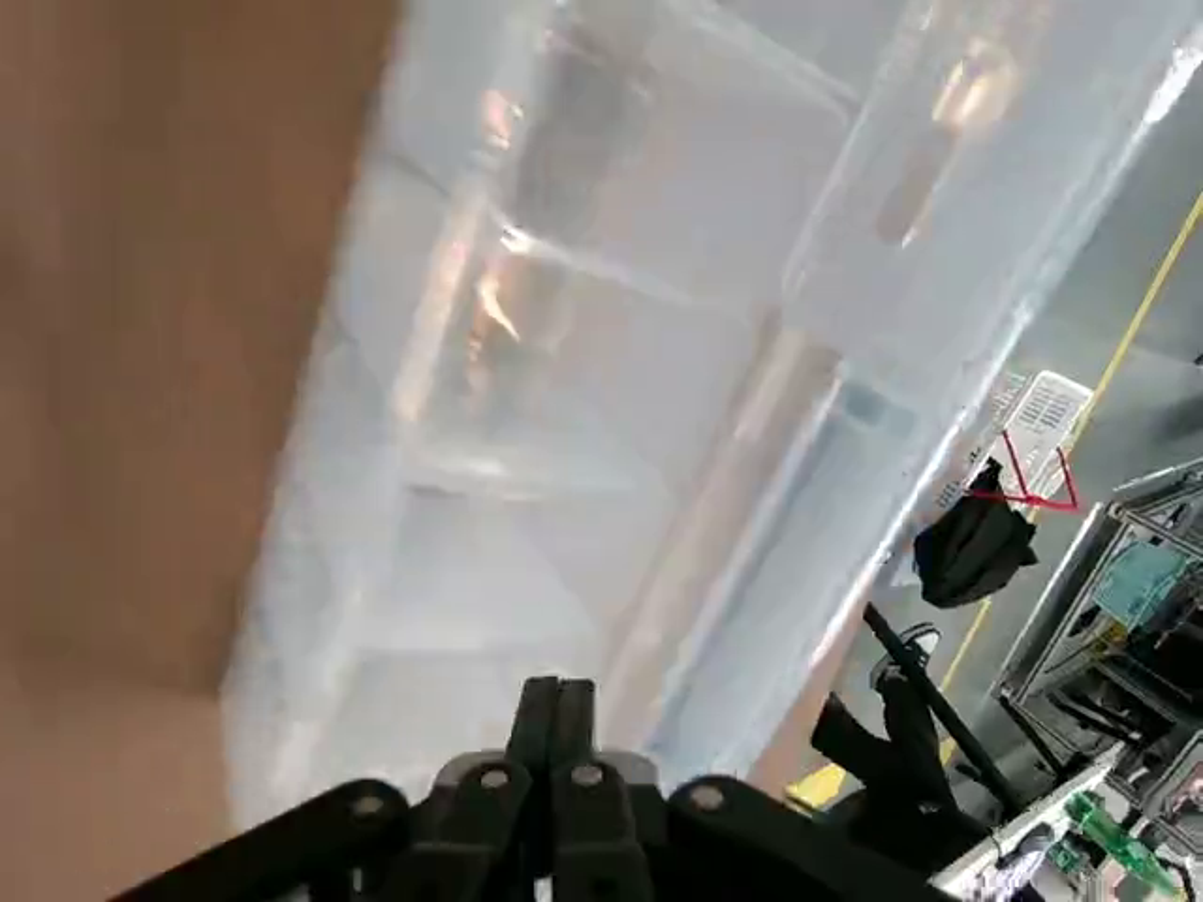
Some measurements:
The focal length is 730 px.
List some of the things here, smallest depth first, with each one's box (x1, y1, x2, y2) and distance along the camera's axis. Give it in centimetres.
clear plastic container: [226, 0, 1199, 821], 20.8 cm
black cloth: [914, 459, 1038, 609], 180.6 cm

